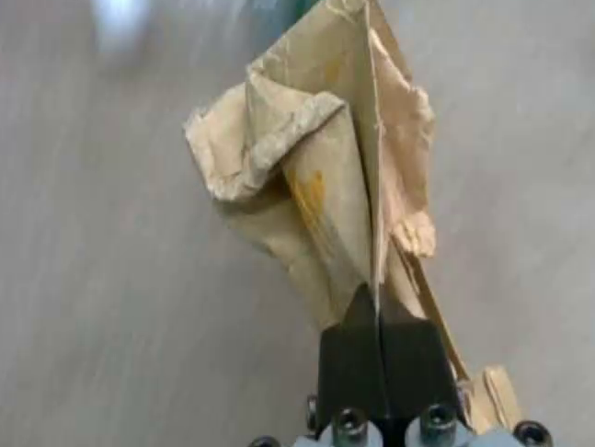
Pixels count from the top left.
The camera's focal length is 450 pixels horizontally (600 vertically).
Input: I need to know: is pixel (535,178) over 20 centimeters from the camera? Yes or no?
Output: Yes
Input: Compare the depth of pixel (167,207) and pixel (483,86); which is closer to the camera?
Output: Pixel (167,207)
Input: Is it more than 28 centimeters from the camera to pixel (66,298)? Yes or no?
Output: No
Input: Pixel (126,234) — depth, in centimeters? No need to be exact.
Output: Approximately 21 centimeters
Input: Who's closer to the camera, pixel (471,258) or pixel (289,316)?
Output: Pixel (289,316)
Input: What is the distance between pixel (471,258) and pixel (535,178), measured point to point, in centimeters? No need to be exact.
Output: Approximately 11 centimeters
